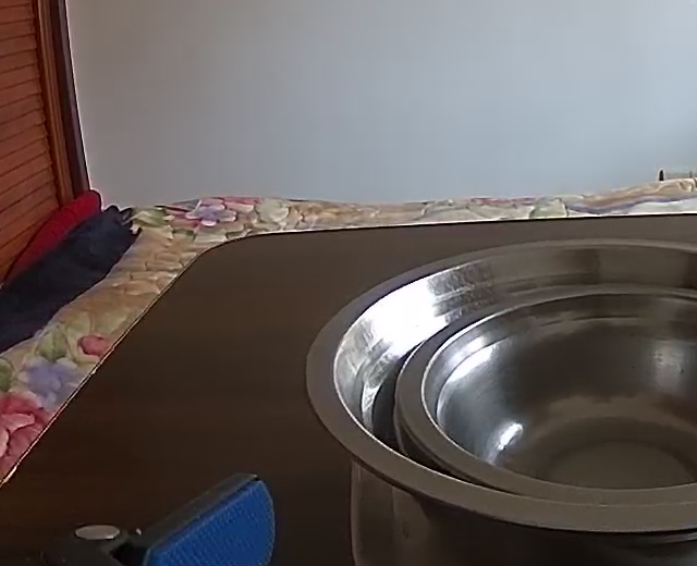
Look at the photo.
Give me the depth of the point at x=320, y=274. Measure in centimetres. Digits only. 52.9
Estimate the distance from the camera to the point at x=472, y=9. Measure in centimetres. Digits only. 210.3
Using depth, how far is the point at x=571, y=320 from the point at x=337, y=351? Measure in centimetres. Digits only. 8.4
Which one is more in the foreground, the point at x=14, y=335 or the point at x=365, y=134? point at x=14, y=335
What's the camera's distance to the point at x=571, y=320? Measure in centimetres. Digits only. 27.1
Tell me if the point at x=337, y=351 is beyond 49 cm from the camera. no
